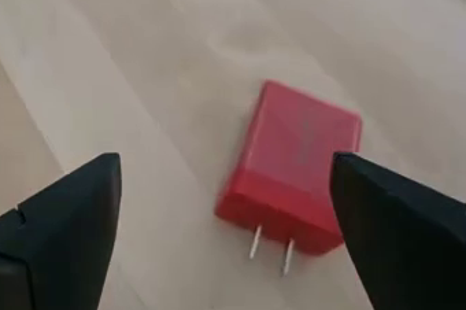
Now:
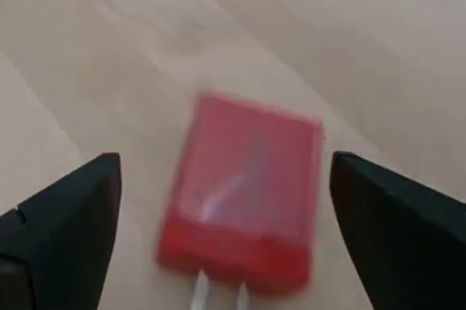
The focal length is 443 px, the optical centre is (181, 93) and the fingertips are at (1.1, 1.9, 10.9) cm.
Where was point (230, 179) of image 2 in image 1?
[285, 150]
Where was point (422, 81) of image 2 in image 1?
[438, 97]
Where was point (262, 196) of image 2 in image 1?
[311, 167]
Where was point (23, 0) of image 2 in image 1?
out of view
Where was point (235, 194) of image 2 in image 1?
[288, 163]
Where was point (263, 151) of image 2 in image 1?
[312, 131]
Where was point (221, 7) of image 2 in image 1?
[269, 12]
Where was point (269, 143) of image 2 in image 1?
[317, 125]
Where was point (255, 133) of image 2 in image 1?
[306, 115]
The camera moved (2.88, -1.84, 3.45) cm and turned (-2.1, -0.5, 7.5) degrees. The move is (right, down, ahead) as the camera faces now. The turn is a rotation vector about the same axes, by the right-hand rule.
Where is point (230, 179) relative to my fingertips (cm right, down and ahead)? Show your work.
Same point in image 1: (285, 150)
Lens distortion: small
With the camera's turn undone = (285, 150) rotated by (2.1, 0.5, -7.5) degrees = (294, 119)
Parallax in x = 294 - 230 = 64 px
Pixels from centre = 294 - 181 = 113 px
Depth = (focal length * move right - pixels from centre * move ahead) / parallax = (443 * 2.88 - 113 * 3.45) / 64 = (1275.84 - 389.85) / 64 = 885.99 / 64 = 13.8 cm
Right of the camera = (x - centre x) * depth / focal length = (230 - 181) * 13.8 / 443 = 1.5 cm
Down from the camera = (y - centre y) * depth / focal length = (179 - 93) * 13.8 / 443 = 2.7 cm
From the fingertips = (right, down, depth) - fingertips = (1.5, 2.7, 13.8) - (1.1, 1.9, 10.9) = (0.4, 0.8, 2.9) cm
Between the fingers? no
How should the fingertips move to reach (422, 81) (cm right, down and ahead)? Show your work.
Same point in image 1: (438, 97)
Lens distortion: small
With the camera's turn undone = (438, 97) rotated by (2.1, 0.5, -7.5) degrees = (441, 47)
Parallax in y = 47 - 81 = -34 px
Pixels from centre = 47 - 93 = -46 px
Depth = (focal length * move down - pixels from centre * move ahead) / parallax = (443 * (-1.84) - (-46) * 3.45) / (-34) = (-815.12 - (-158.7)) / (-34) = -656.42 / (-34) = 19.3 cm
Right of the camera = (x - centre x) * depth / focal length = (422 - 181) * 19.3 / 443 = 10.5 cm
Down from the camera = (y - centre y) * depth / focal length = (81 - 93) * 19.3 / 443 = -0.5 cm
From the fingertips = (right, down, depth) - fingertips = (10.5, -0.5, 19.3) - (1.1, 1.9, 10.9) = (9.4, -2.4, 8.4) cm
Between the fingers? no
